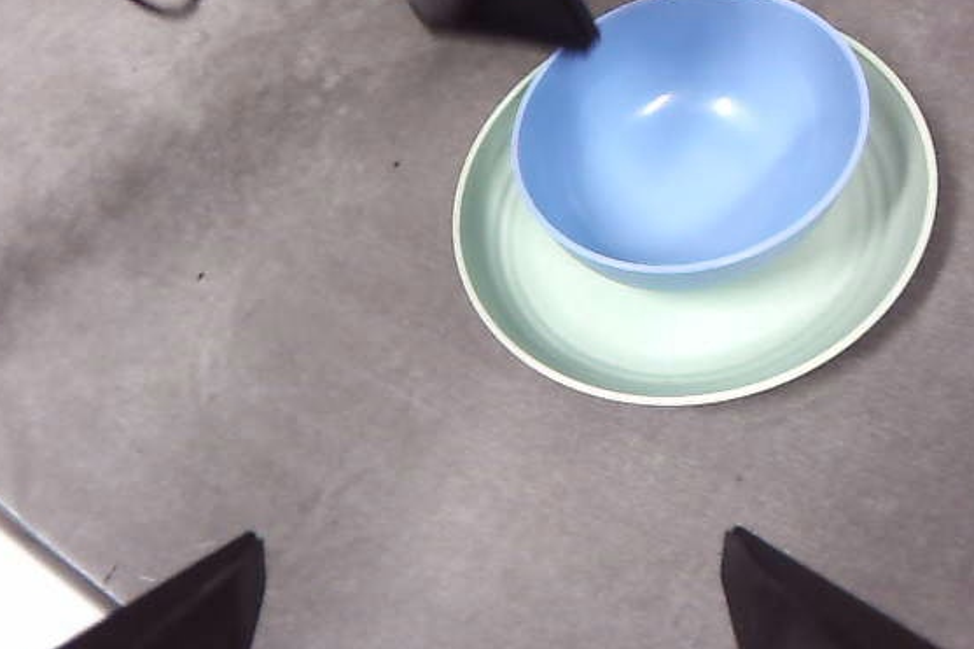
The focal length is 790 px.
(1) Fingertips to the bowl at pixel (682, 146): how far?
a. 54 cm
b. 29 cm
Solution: b
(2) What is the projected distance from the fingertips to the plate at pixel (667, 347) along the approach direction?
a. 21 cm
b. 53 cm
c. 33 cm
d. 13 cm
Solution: a
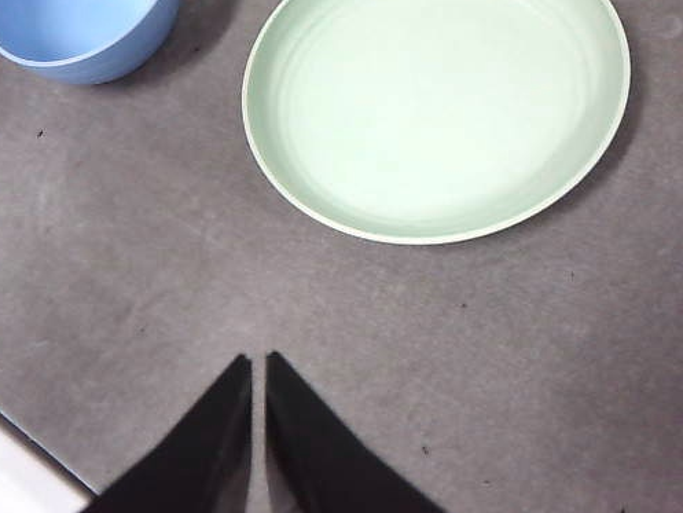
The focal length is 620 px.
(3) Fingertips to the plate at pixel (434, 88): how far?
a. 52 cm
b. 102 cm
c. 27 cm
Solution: c
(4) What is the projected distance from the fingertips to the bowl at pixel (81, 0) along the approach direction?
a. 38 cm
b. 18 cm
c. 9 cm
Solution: a
